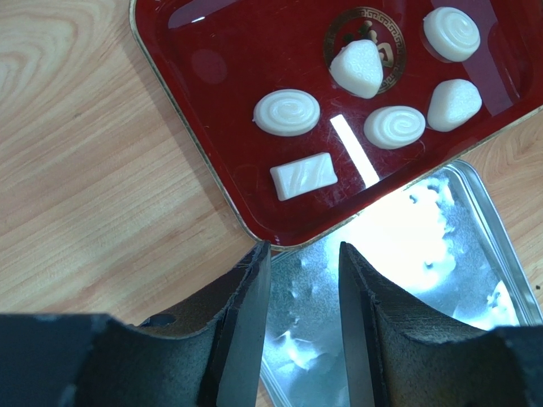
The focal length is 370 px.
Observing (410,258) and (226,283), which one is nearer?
(226,283)

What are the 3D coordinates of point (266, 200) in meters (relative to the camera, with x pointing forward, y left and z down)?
(0.224, 0.002, -0.001)

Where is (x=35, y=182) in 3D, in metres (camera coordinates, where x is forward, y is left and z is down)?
(0.212, 0.128, -0.011)

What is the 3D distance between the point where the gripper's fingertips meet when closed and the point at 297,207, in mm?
80

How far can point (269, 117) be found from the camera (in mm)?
210

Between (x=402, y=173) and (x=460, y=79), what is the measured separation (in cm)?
6.9

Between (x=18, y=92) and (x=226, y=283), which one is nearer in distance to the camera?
(x=226, y=283)

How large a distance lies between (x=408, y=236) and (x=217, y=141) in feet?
0.447

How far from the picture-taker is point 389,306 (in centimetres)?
8.1

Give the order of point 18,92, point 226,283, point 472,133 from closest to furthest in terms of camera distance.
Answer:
point 226,283 < point 18,92 < point 472,133

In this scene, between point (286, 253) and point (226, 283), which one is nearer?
point (226, 283)

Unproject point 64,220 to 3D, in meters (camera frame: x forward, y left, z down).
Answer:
(0.215, 0.114, 0.010)

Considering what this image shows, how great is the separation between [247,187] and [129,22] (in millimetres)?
105

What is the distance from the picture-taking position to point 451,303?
9.55 inches

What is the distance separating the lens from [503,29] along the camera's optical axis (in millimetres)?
237

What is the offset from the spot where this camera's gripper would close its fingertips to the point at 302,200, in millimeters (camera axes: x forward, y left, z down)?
(78, -6, -22)

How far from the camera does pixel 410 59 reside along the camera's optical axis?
231mm

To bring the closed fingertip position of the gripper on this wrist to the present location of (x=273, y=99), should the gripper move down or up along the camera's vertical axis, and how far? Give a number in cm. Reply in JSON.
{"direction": "up", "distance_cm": 8.0}

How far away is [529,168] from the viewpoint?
0.247 meters

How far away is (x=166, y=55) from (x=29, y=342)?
0.206 m

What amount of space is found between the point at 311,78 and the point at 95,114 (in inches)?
4.93

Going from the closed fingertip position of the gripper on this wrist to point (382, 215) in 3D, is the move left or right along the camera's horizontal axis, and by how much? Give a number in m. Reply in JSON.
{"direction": "right", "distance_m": 0.059}

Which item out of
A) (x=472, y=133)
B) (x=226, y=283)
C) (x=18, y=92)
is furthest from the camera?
(x=472, y=133)

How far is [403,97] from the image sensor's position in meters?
0.232

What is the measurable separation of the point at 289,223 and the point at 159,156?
0.280 feet

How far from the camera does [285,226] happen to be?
8.89 inches

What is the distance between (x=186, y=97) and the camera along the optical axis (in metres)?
0.215
